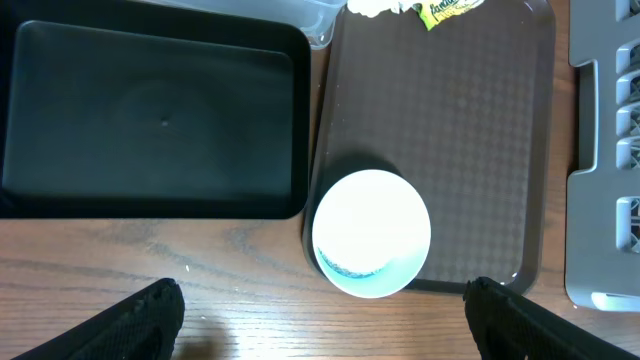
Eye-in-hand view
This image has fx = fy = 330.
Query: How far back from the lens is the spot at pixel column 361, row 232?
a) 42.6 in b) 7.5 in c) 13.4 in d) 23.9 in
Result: c
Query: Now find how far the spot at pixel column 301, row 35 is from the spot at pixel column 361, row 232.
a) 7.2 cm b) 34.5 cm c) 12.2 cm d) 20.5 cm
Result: d
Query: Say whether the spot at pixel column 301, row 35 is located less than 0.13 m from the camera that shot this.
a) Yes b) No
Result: b
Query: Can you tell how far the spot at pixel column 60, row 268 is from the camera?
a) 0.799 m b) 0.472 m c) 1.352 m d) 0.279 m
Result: d
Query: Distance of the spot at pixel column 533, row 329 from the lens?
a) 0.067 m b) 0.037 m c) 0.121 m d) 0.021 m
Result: a
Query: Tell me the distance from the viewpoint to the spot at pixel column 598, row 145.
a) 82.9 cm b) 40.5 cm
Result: b
